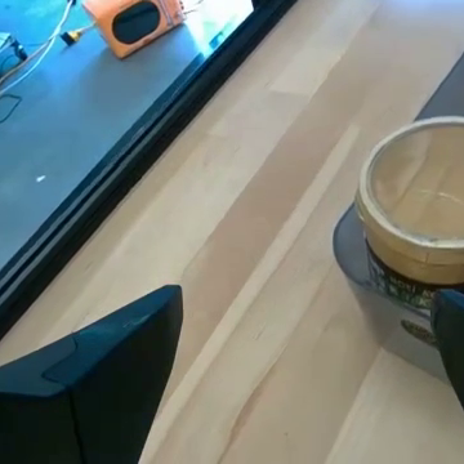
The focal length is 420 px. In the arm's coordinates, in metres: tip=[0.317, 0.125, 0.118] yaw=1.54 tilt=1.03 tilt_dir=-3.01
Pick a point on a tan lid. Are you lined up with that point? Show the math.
Tan lid: at (450, 193)
Spot straight below the gripper: (356, 425)
Gap right in the image ≈ 0.049 m
Gap up in the image ≈ 0.048 m
Image right, in the arm's axes = (cos(yaw), sin(yaw)) = (cos(1.54), sin(1.54)) = (0.031, 1.000)
Image up, in the arm's axes = (-sin(yaw), cos(yaw)) = (-1.000, 0.031)
Move = gap right * image right + gap up * image up = 0.049 * (0.031, 1.000) + 0.048 * (-1.000, 0.031) = (-0.046, 0.050) m
Target = tip + move = (0.317, 0.125) + (-0.046, 0.050) = (0.271, 0.175) m
Length of the move = sqrt((-0.046)^2 + 0.050^2) = 0.068 m
Lined up (within 0.02 m)? 0.068 >= 0.02, so no
